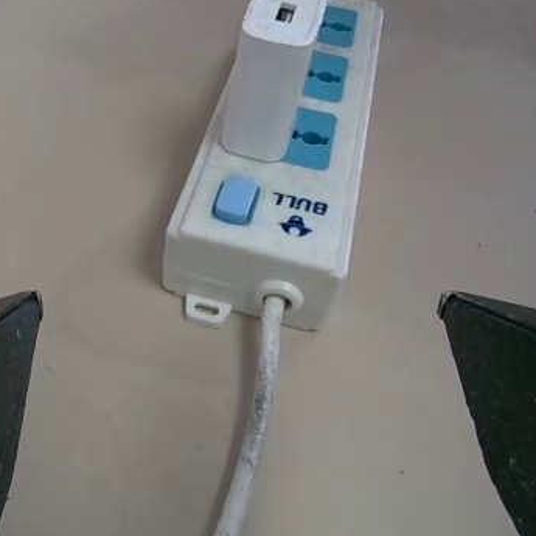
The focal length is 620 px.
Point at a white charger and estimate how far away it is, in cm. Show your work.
Position in the image: (274, 67)
Opposite edges: (235, 61), (305, 80)
Size in the image = √((305 - 235)² + (80 - 61)²) = 73 px
True size ≈ 2.2 cm
Distance from the camera = focal length × true size / size in the image = 620 × 2.2 / 73 = 18.7 cm
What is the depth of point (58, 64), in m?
0.289
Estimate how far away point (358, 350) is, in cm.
20.8
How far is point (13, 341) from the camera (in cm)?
8.8
